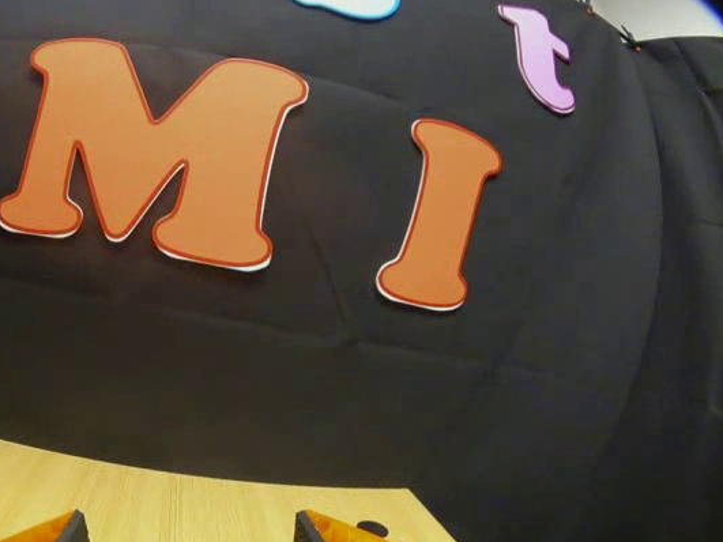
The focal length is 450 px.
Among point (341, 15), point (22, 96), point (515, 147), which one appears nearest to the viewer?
point (22, 96)

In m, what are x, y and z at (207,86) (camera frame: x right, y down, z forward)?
(-0.164, -0.264, 0.473)

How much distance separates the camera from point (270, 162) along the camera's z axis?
0.511 meters

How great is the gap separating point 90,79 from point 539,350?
797 millimetres

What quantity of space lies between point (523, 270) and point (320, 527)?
0.607m

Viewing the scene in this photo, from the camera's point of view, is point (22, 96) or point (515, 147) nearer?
point (22, 96)

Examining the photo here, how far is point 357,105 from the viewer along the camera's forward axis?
539 mm

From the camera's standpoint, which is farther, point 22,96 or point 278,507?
point 278,507

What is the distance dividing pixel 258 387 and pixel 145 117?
424 mm

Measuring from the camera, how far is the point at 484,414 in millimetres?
684

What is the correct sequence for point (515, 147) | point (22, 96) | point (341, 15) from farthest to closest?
point (515, 147), point (341, 15), point (22, 96)

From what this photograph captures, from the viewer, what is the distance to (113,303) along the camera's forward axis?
47.2 cm

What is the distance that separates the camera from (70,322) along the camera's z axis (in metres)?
0.456

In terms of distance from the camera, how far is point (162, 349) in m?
0.504

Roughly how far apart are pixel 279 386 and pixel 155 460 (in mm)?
230

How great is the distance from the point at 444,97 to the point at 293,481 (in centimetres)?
68.7

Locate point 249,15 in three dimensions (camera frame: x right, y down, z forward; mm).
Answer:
(-103, -391, 482)

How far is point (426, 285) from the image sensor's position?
0.605 meters

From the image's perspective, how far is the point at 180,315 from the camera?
504 millimetres

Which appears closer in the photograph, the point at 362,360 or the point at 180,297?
the point at 180,297

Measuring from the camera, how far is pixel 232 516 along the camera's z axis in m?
0.482

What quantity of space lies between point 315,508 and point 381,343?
29.2cm

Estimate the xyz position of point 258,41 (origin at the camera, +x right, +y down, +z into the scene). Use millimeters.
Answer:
(-98, -342, 489)
